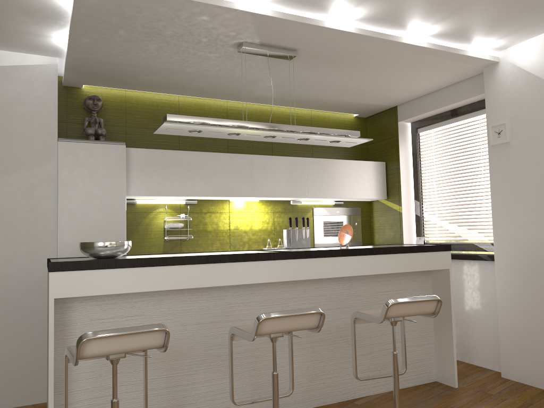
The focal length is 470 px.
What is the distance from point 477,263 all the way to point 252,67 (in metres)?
2.69

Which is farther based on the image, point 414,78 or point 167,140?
point 167,140

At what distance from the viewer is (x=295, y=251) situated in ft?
11.1

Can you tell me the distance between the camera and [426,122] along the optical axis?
16.8 ft

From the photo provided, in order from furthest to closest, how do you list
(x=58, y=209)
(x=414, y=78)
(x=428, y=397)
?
(x=414, y=78) → (x=58, y=209) → (x=428, y=397)

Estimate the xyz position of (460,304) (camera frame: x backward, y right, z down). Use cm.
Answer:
(-451, 181, 96)

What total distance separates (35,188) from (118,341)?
217 centimetres

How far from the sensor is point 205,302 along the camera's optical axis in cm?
310

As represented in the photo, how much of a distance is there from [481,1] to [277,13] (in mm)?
1358

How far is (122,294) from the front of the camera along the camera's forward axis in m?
2.88

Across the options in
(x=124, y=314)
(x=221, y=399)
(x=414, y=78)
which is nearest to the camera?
(x=124, y=314)

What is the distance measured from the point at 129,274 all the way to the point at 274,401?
108 centimetres

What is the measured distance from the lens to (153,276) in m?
2.76

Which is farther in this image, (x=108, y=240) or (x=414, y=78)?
(x=414, y=78)

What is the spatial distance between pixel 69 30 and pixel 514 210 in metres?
3.65

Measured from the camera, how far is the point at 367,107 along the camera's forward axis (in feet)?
17.5

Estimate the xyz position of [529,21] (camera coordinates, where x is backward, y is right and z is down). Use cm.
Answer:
(-344, 188, -133)

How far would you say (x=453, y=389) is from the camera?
3.71 metres

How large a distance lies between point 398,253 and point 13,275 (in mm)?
2953

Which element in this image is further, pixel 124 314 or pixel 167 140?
pixel 167 140

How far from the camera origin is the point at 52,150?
150 inches

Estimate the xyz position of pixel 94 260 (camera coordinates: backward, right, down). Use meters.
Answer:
(-2.62, -0.99, 0.32)

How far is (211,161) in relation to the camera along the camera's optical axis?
14.9 feet
